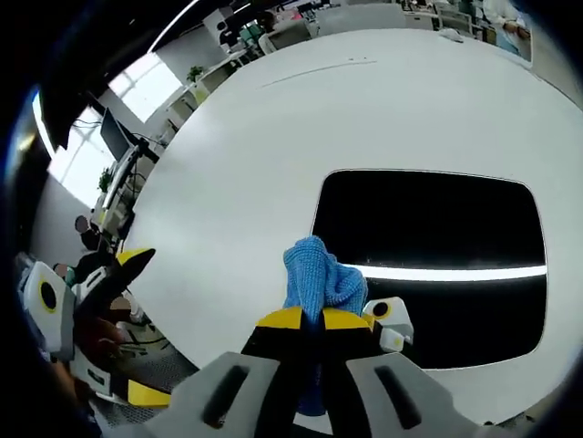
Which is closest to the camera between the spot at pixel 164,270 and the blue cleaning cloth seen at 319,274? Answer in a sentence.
That would be the blue cleaning cloth seen at 319,274.
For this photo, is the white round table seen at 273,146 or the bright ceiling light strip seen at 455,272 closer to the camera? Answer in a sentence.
The bright ceiling light strip is closer to the camera.
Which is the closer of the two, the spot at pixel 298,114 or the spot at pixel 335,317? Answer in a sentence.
It looks like the spot at pixel 335,317 is nearer.
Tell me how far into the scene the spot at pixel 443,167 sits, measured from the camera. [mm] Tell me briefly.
149mm from the camera.
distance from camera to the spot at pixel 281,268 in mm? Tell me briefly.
About 170mm from the camera.
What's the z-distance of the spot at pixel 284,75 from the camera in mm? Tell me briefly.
Maybe 441mm.
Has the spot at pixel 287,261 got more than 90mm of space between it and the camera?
yep
